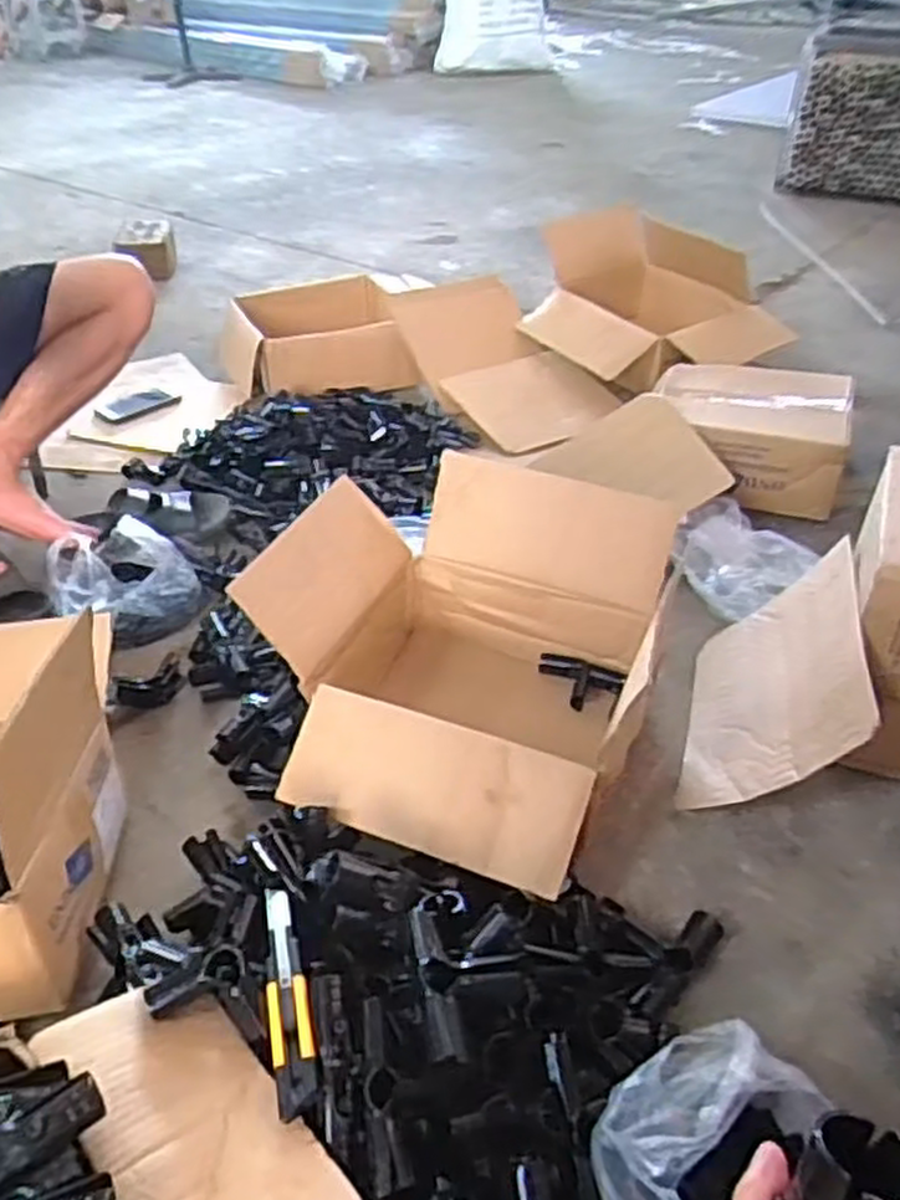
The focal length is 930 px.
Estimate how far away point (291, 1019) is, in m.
0.729
